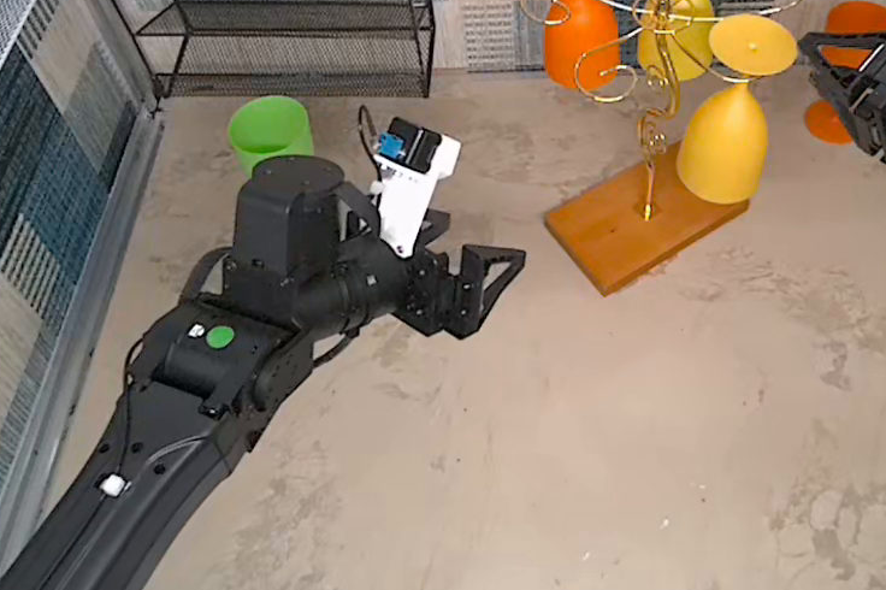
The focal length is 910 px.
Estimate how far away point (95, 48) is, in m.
1.153
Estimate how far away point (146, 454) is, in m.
0.476
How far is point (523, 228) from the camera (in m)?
1.080
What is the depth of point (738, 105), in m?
0.823
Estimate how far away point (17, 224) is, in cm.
96.9
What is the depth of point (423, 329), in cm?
65.5
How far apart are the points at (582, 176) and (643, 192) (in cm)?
10.5
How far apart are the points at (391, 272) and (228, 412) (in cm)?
16.6
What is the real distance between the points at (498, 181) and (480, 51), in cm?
21.3
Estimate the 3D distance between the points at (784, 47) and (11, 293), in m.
0.817
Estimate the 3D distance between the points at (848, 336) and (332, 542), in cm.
56.9
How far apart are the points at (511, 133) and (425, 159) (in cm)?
53.9
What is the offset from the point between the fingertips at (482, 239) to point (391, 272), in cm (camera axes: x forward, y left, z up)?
-10.3, 5.5, -1.5
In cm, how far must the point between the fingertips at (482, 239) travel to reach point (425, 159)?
12.5
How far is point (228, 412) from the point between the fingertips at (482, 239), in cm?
28.1
